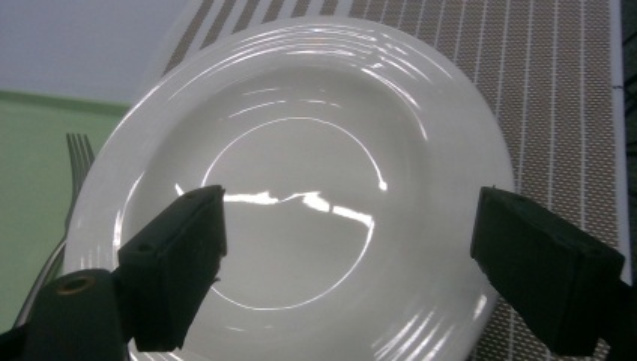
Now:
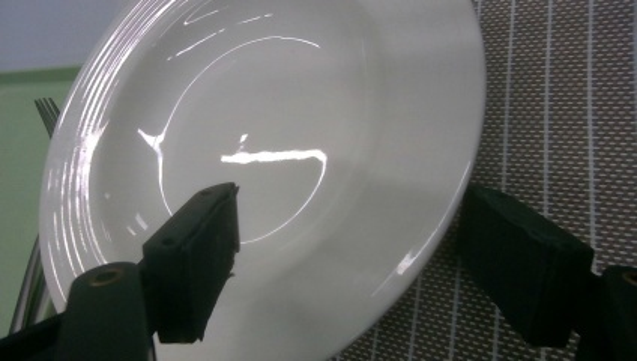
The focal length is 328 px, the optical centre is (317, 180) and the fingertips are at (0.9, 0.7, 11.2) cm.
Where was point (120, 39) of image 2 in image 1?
[169, 87]
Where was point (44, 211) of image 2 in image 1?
[70, 252]
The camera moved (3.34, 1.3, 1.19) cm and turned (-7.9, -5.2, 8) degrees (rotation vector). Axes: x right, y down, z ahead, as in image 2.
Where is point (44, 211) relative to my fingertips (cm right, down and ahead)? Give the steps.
Same point in image 1: (70, 252)
Lens distortion: small
Corrected for the turn = (70, 252) rotated by (7.9, 5.2, -8) degrees = (127, 232)
Shift in x = 127 - 44 = 83 px
Pixels from centre = 127 - 317 = -190 px
Depth = (focal length * move right - pixels from centre * move ahead) / shift = (328 * 3.34 - (-190) * 1.19) / 83 = (1095.52 - (-226.1)) / 83 = 1321.62 / 83 = 15.9 cm
Right of the camera: about -13.4 cm
Down from the camera: about 1.5 cm
From the fingertips = (right, down, depth) - fingertips = (-13.4, 1.5, 15.9) - (0.9, 0.7, 11.2) = (-14.3, 0.8, 4.7) cm
Between the fingers? no
